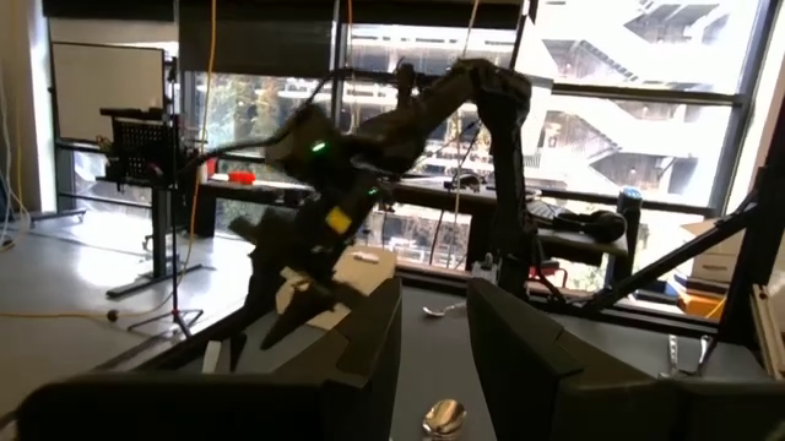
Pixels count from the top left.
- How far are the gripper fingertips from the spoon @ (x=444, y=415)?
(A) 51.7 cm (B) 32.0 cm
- (B)
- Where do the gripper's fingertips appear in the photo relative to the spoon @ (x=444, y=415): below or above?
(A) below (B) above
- (B)
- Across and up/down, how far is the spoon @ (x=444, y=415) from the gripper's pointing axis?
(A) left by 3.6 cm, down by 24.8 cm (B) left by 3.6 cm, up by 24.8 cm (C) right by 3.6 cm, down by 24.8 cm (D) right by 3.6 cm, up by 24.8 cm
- (C)
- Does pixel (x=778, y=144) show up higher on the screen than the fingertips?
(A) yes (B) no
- (A)
